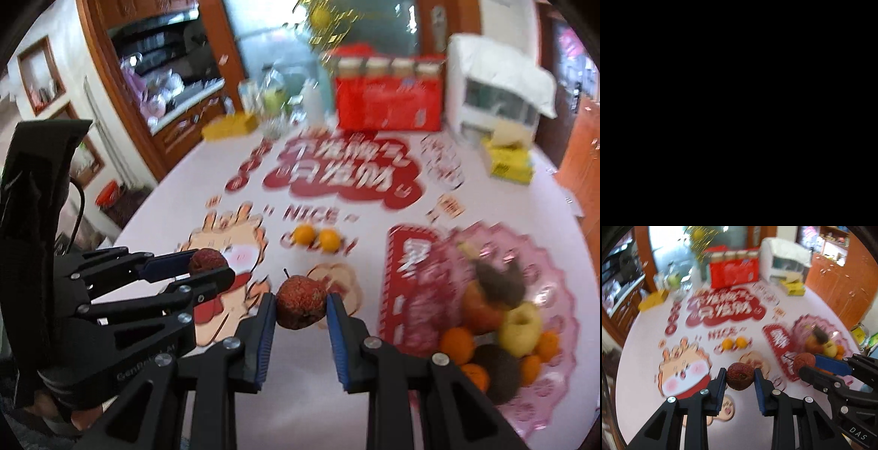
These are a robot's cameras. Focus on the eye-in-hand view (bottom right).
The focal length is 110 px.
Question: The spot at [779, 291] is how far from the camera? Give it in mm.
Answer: ~542 mm

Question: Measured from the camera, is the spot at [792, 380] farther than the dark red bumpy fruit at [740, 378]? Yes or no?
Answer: yes

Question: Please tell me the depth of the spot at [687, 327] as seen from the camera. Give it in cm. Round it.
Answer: ~36 cm

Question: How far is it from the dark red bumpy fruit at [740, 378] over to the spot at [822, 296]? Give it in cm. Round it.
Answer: ~225 cm

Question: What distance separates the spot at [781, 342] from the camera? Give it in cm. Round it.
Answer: ~33 cm

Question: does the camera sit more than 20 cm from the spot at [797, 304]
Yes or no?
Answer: yes

